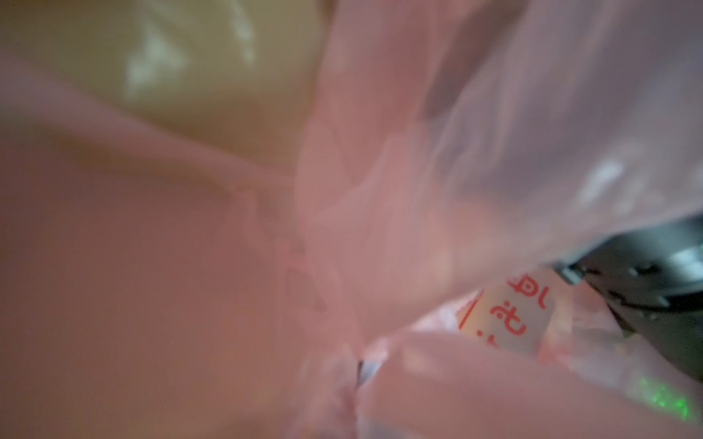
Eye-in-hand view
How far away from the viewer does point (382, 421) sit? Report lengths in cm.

5.9 cm

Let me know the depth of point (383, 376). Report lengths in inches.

4.3 in

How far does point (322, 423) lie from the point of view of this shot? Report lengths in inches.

2.4 in

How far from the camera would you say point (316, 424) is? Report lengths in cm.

6.0 cm

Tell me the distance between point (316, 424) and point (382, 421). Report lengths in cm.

1.6 cm

